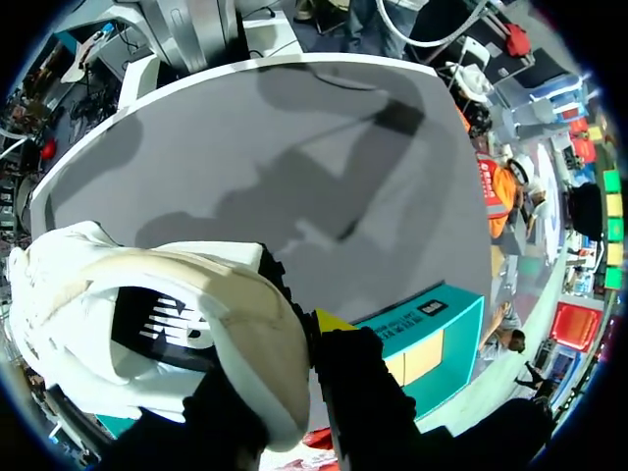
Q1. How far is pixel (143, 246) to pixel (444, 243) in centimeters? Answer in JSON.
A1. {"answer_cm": 69.7}

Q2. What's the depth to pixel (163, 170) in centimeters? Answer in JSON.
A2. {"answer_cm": 34.0}

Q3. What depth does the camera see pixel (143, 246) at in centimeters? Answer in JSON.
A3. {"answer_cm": 33.6}

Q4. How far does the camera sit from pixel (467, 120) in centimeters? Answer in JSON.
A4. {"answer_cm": 125.3}

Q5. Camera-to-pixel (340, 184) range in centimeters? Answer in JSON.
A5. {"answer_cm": 39.7}

